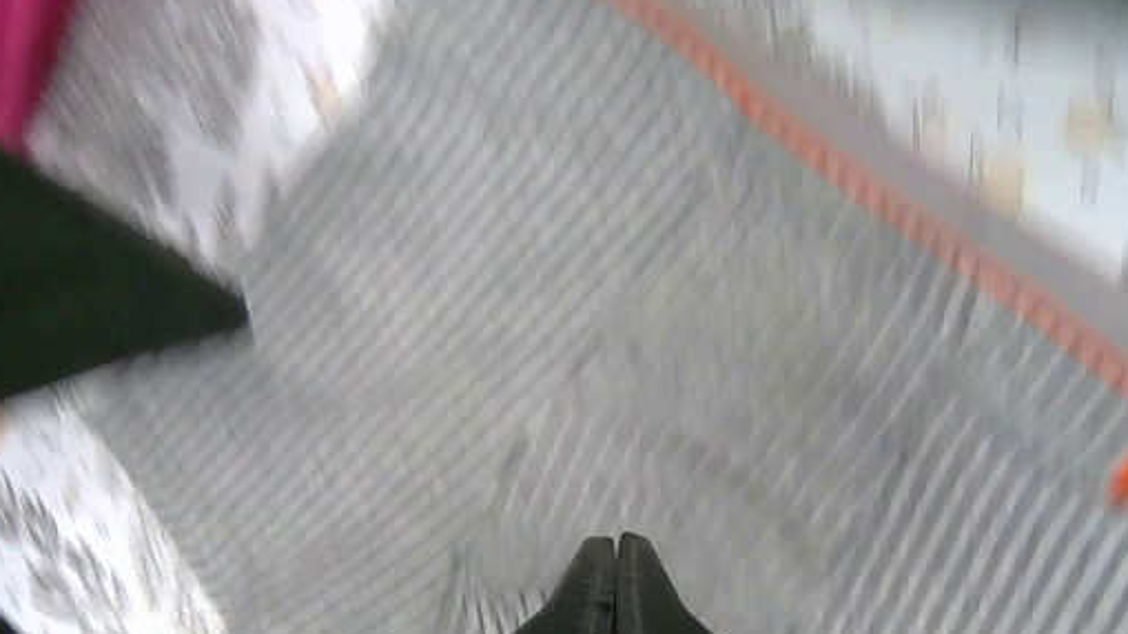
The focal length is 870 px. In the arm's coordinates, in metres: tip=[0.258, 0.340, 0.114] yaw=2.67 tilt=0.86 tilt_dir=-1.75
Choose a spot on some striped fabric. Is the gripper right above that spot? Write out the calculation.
Striped fabric: at (564, 311)
Going straight down, the gripper lands at: (736, 494)
Offset right in the image ≈ -0.050 m
Offset up in the image ≈ 0.052 m
Image right, in the arm's axes = (cos(yaw), sin(yaw)) = (cos(2.67), sin(2.67)) = (-0.891, 0.454)
Image up, in the arm's axes = (-sin(yaw), cos(yaw)) = (-0.454, -0.891)
Move = offset right · image right + offset up · image up = -0.050 · (-0.891, 0.454) + 0.052 · (-0.454, -0.891) = (0.021, -0.069) m
New position = tip + move = (0.258, 0.340) + (0.021, -0.069) = (0.279, 0.271) m
Distance to move = √(0.021² + (-0.069)²) = 0.072 m
Lined up (within 0.02 m)? 0.072 ≥ 0.02, so no
